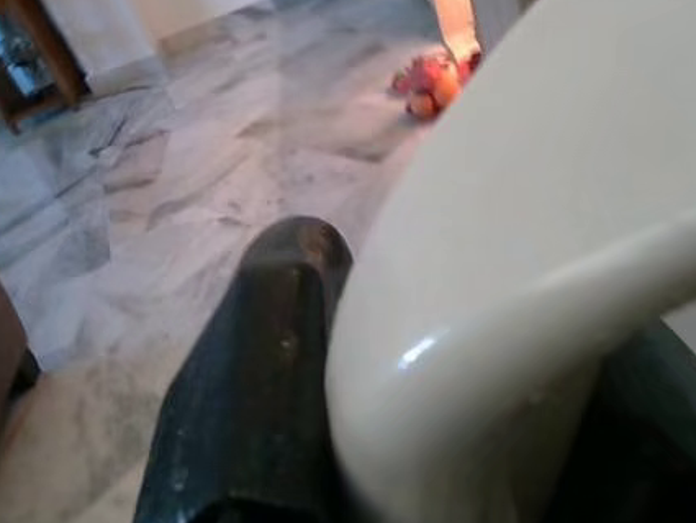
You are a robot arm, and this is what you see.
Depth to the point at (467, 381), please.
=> 6.4 cm.
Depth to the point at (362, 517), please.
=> 6.4 cm.
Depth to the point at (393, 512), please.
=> 6.4 cm.
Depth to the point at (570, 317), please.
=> 6.3 cm.
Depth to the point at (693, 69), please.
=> 6.1 cm.
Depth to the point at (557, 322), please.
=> 6.3 cm.
